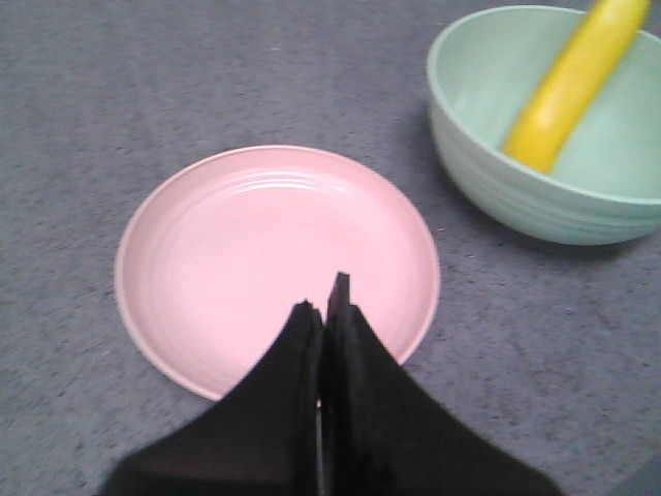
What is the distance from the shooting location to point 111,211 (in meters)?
0.363

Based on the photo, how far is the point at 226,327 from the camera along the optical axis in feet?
1.008

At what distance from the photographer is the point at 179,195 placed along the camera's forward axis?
0.351 metres

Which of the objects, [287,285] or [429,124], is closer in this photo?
[287,285]

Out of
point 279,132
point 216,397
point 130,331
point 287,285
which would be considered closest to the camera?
point 216,397

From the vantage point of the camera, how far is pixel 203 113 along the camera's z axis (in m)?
0.435

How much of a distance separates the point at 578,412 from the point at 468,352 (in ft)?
0.220

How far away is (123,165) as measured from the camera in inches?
15.40

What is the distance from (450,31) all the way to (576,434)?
0.265m

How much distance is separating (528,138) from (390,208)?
11.0 centimetres

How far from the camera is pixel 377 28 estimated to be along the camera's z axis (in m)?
0.532

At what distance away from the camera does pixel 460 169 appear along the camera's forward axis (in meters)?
0.322

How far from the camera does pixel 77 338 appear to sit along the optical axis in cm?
30.3

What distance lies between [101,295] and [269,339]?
0.366 feet

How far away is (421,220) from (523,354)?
0.103 m

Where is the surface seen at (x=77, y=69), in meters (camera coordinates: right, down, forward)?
(-0.229, -0.140, 0.462)

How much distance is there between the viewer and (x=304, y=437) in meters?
0.075

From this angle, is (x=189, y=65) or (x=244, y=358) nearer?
(x=244, y=358)

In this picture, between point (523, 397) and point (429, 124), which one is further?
point (429, 124)

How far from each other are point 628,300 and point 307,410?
1.076 ft

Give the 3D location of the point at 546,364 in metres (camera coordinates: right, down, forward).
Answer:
(0.130, 0.084, 0.308)

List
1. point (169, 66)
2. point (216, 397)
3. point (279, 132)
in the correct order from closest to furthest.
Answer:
point (216, 397)
point (279, 132)
point (169, 66)

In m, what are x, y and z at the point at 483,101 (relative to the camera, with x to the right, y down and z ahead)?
(0.123, -0.100, 0.412)
